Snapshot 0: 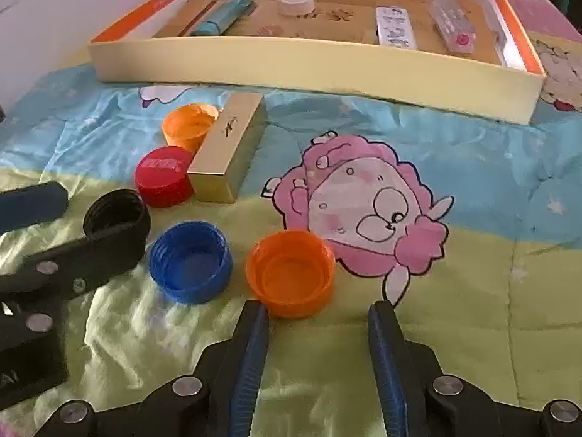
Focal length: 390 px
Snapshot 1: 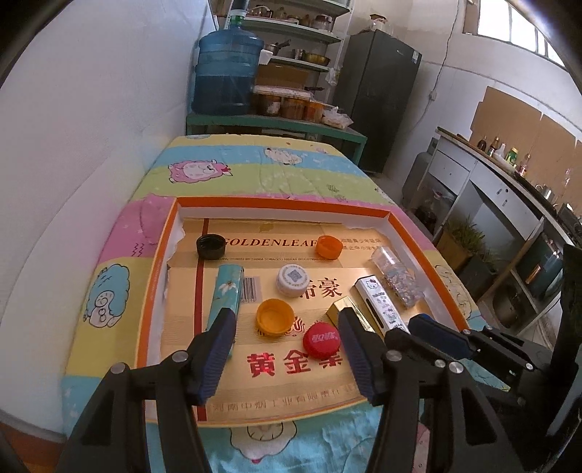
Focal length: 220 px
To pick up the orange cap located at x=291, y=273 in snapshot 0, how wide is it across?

3.0 cm.

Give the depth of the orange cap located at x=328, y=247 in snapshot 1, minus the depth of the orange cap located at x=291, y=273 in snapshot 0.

11.2 cm.

